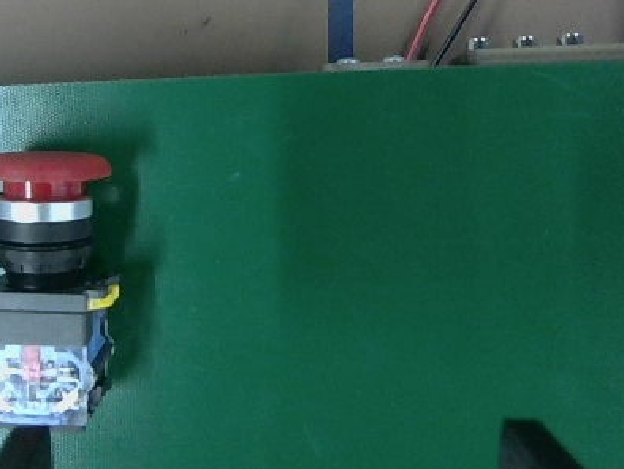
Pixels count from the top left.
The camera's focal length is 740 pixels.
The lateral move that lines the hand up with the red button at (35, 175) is 6.5cm to the left.
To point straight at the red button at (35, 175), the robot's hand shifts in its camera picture up.
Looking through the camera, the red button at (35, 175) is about 21.5cm away.
